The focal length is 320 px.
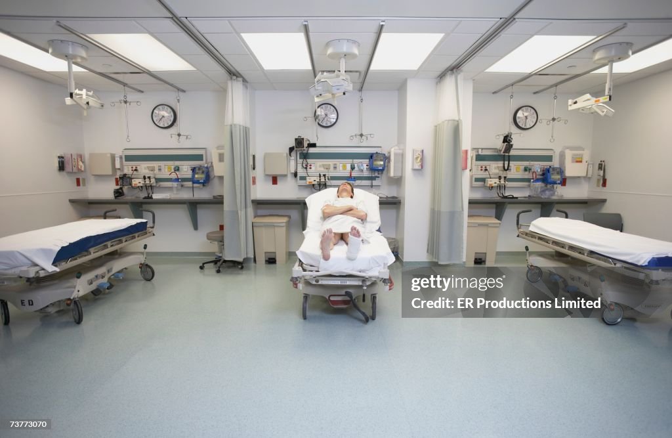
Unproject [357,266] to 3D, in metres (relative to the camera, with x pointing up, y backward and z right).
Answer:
(-0.45, -3.01, 0.20)

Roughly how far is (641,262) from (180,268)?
5.67 meters

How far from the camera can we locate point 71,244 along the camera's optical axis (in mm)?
3105

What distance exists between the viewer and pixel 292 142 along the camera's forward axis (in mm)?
5715

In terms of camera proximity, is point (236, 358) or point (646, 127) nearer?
point (236, 358)

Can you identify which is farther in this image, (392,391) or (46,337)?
(46,337)

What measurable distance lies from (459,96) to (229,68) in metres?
3.28

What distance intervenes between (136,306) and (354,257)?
102 inches

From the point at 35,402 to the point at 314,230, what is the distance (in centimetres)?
267

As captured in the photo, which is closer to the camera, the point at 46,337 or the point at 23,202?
the point at 46,337

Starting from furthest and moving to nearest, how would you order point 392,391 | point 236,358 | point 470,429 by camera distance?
point 236,358 → point 392,391 → point 470,429

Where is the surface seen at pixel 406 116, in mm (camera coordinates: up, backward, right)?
(1585, -5004, 1093)

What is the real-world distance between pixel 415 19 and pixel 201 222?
4698 mm

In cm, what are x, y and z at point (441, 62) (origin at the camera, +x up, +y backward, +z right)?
(205, -424, 139)

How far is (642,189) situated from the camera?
485 cm

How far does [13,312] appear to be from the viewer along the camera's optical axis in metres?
3.49

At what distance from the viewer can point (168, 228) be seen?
5.90 m

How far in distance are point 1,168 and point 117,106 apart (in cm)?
198

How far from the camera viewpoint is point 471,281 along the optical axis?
4.59m

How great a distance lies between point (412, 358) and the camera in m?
2.61

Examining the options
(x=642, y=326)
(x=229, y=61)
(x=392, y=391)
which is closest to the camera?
(x=392, y=391)

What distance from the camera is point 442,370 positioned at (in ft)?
8.04

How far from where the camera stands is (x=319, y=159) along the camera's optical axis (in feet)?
18.6
